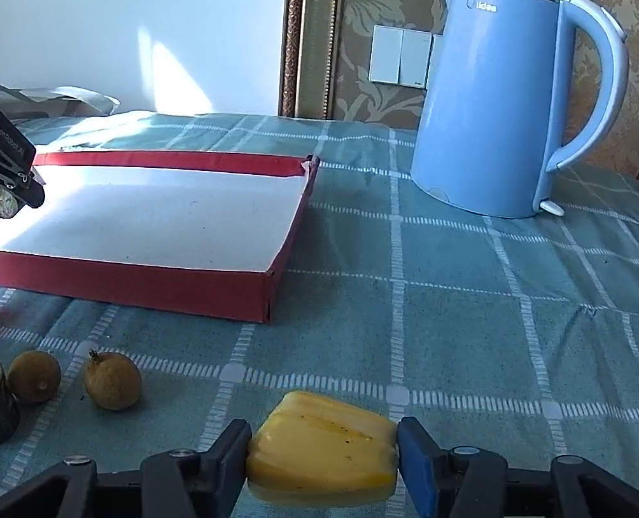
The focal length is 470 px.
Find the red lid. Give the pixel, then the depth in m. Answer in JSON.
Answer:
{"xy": [98, 278], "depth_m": 0.271}

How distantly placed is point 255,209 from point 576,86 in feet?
1.965

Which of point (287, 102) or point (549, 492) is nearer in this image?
point (549, 492)

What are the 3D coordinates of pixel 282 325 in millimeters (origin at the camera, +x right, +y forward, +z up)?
(-22, 282, -40)

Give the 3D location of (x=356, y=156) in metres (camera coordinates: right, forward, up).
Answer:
(0.041, 0.538, 0.119)

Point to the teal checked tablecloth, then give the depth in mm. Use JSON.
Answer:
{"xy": [488, 306], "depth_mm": 310}

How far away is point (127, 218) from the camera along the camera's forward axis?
37.6cm

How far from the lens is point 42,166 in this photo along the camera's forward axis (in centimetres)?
44.1

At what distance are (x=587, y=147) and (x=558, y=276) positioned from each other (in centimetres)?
12.9

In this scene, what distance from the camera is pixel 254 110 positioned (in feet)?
2.621

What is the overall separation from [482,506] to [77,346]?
9.86 inches

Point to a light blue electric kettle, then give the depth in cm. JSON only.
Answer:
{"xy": [503, 96], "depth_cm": 39.6}

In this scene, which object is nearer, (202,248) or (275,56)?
(202,248)

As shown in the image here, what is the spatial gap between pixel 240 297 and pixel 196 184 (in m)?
0.199

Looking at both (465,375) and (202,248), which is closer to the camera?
(465,375)

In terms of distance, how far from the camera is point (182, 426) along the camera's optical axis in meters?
0.213

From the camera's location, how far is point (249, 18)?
71.8 cm

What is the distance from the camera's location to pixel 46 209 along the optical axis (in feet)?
1.283

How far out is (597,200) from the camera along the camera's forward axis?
0.520m

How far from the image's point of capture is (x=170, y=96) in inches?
32.11
